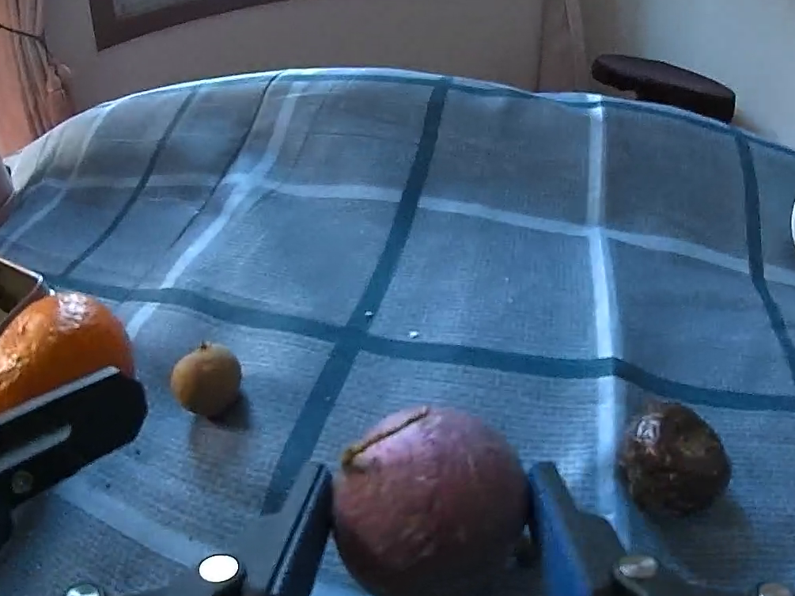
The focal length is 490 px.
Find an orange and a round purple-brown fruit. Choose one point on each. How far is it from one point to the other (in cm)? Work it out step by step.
Orange: pixel (65, 335), depth ≈ 9.0 cm
Round purple-brown fruit: pixel (429, 493), depth ≈ 9.5 cm
Difference in the image plane ≈ 9.1 cm
Depth difference = 9.5 - 9.0 = 0.5 cm
Total distance = sqrt(difference in the image plane^2 + depth difference^2) = sqrt(9.1^2 + 0.5^2) = 9.1 cm
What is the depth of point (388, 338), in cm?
19.8
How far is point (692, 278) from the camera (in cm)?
22.5
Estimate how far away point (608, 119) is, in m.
0.262
